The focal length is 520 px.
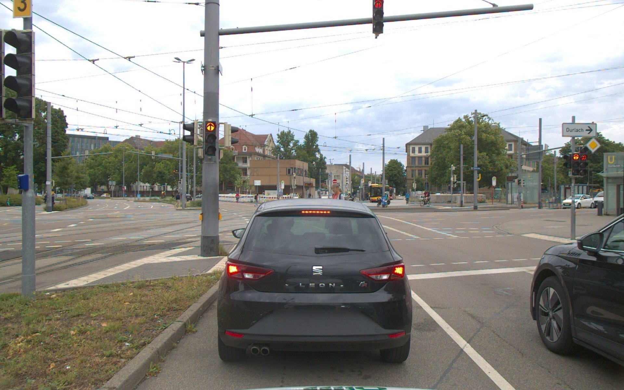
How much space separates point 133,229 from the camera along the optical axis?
24011 millimetres

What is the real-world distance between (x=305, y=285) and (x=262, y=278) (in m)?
0.38

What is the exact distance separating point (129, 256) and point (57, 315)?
7438 mm

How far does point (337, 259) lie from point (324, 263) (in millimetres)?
112

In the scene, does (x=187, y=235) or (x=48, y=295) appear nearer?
(x=48, y=295)

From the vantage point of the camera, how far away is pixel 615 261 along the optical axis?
4.34m

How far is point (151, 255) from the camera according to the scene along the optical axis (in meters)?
13.5

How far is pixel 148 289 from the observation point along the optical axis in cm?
801

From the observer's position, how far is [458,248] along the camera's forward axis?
639 inches

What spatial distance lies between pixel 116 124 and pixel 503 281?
1117 inches

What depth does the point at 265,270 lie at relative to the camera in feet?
13.8

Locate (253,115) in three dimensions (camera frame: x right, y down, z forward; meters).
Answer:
(-3.40, -3.86, 28.04)

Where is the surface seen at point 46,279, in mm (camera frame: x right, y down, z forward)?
(-4951, 1540, 9617)

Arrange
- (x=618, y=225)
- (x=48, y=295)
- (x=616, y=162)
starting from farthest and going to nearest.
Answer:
1. (x=616, y=162)
2. (x=48, y=295)
3. (x=618, y=225)

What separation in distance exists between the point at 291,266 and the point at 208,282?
448 centimetres

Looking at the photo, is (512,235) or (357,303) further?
(512,235)

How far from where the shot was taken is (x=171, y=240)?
18493mm

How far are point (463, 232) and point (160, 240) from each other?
12.7 metres

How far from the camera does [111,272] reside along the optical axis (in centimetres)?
1040

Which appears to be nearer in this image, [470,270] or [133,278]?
[133,278]

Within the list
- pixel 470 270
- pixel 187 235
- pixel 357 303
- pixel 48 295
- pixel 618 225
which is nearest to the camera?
pixel 357 303

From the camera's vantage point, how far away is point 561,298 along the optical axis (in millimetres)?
5166

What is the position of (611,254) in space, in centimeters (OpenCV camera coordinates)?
(250, 51, 445)
